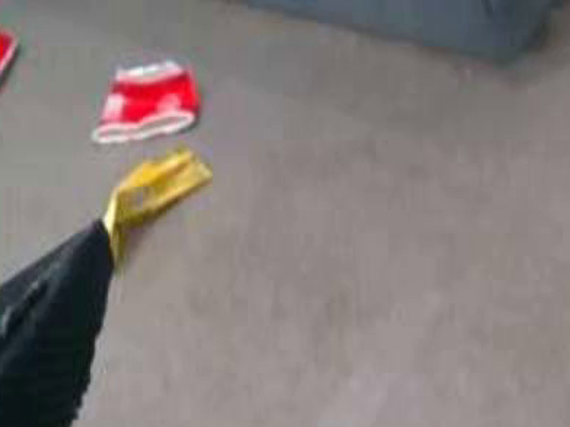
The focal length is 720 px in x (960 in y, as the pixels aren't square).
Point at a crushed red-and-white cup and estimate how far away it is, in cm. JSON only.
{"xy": [150, 101], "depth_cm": 106.7}
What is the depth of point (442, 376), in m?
0.675
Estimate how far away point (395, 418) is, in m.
0.654
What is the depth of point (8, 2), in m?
1.464
